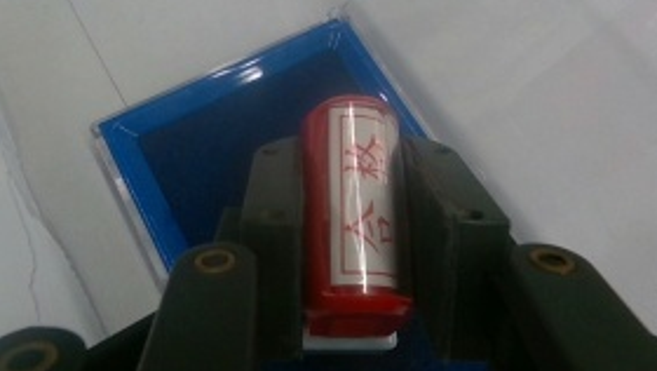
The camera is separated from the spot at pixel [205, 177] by 0.141 m.
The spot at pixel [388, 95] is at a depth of 0.154 m.
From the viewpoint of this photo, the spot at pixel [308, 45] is 0.157 m away.
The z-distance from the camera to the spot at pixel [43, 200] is 0.149 m.
